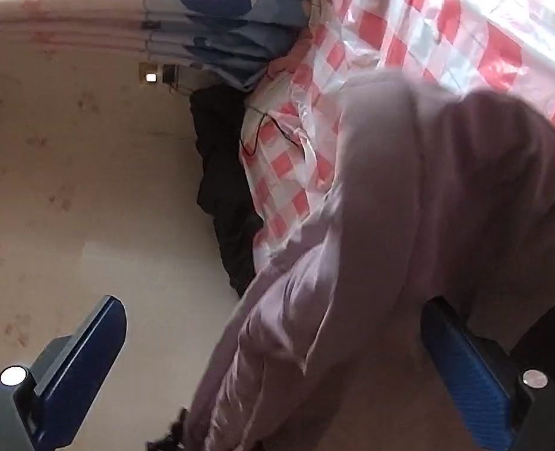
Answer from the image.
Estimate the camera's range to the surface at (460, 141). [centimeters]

Approx. 8.9 centimeters.

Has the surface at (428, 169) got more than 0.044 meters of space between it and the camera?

Yes.

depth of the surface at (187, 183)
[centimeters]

Approx. 138.2 centimeters.

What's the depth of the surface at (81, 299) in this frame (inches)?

Approx. 42.0 inches.

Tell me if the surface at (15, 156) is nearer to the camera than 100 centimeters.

No.

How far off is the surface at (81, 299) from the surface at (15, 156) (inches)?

Approx. 30.1 inches.

